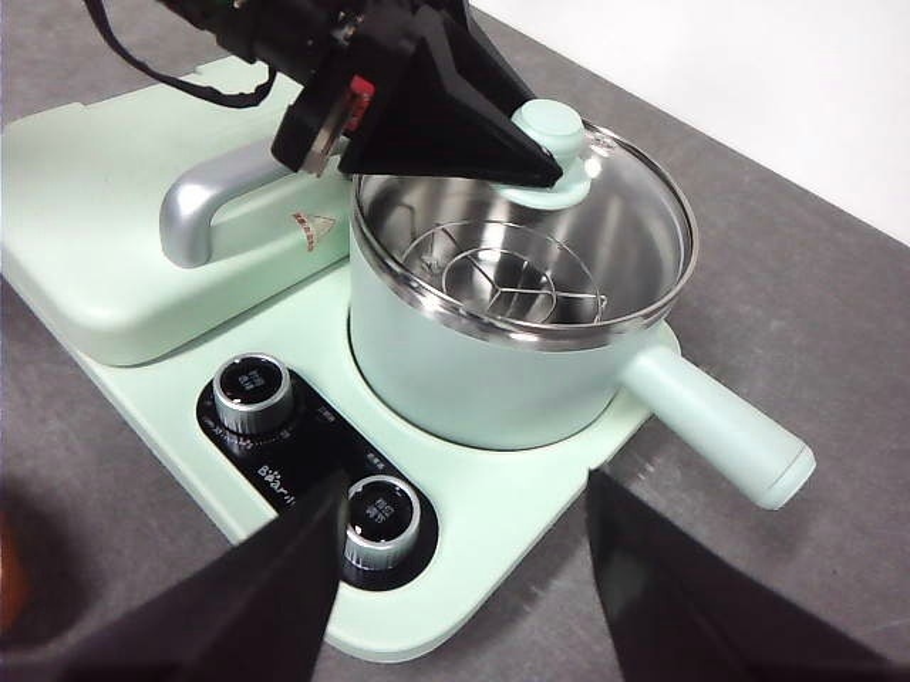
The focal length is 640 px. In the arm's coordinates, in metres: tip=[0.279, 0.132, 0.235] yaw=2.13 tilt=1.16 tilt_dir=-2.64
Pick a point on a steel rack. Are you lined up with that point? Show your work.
Steel rack: pixel (498, 277)
Spot straight below the gripper: below the image
Gap right in the image ≈ 0.031 m
Gap up in the image ≈ 0.205 m
Image right, in the arm's axes = (cos(yaw), sin(yaw)) = (cos(2.13), sin(2.13)) = (-0.531, 0.848)
Image up, in the arm's axes = (-sin(yaw), cos(yaw)) = (-0.848, -0.531)
Move = gap right × image right + gap up × image up = 0.031 × (-0.531, 0.848) + 0.205 × (-0.848, -0.531) = (-0.190, -0.083) m
Target = tip + move = (0.279, 0.132) + (-0.190, -0.083) = (0.089, 0.049) m
Distance to move = √((-0.190)² + (-0.083)²) = 0.207 m
Lined up (within 0.02 m)? 0.207 ≥ 0.02, so no
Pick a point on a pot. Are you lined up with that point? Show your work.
Pot: pixel (484, 370)
Spot straight below the gripper: below the image
Gap right in the image ≈ 0.018 m
Gap up in the image ≈ 0.110 m
Image right, in the arm's axes = (cos(yaw), sin(yaw)) = (cos(2.13), sin(2.13)) = (-0.531, 0.848)
Image up, in the arm's axes = (-sin(yaw), cos(yaw)) = (-0.848, -0.531)
Move = gap right × image right + gap up × image up = 0.018 × (-0.531, 0.848) + 0.110 × (-0.848, -0.531) = (-0.103, -0.043) m
Target = tip + move = (0.279, 0.132) + (-0.103, -0.043) = (0.176, 0.089) m
Distance to move = √((-0.103)² + (-0.043)²) = 0.112 m
Lined up (within 0.02 m)? 0.112 ≥ 0.02, so no
